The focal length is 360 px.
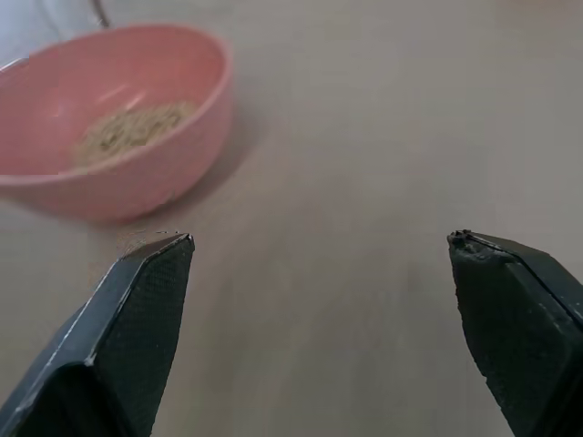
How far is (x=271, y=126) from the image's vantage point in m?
0.217

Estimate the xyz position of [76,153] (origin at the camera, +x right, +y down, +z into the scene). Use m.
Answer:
(-0.125, -0.038, 0.210)

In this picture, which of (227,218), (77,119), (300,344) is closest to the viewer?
(300,344)

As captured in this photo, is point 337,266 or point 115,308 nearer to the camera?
point 115,308

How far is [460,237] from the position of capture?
0.096 meters

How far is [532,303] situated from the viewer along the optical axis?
6.4 centimetres

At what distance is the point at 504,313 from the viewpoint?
73 millimetres

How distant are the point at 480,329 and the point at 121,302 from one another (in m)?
0.077

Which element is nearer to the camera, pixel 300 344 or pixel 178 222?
pixel 300 344

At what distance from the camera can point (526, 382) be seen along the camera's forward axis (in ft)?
0.218

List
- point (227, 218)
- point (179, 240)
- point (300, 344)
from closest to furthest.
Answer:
1. point (179, 240)
2. point (300, 344)
3. point (227, 218)

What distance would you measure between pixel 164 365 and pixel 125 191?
0.094m

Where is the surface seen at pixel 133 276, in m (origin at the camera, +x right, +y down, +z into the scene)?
(-0.030, 0.011, 0.069)

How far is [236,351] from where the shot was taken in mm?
120

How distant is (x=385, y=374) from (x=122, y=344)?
3.11 inches

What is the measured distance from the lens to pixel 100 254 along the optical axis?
170 millimetres

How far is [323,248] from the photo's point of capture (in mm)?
154

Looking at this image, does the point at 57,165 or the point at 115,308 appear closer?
the point at 115,308

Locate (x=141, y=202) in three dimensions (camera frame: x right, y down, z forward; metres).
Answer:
(-0.065, -0.007, 0.161)

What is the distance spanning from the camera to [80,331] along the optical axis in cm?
5.9

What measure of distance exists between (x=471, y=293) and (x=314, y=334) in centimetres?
5.8

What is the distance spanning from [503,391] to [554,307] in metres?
0.024

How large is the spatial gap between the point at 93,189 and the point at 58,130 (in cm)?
9.7
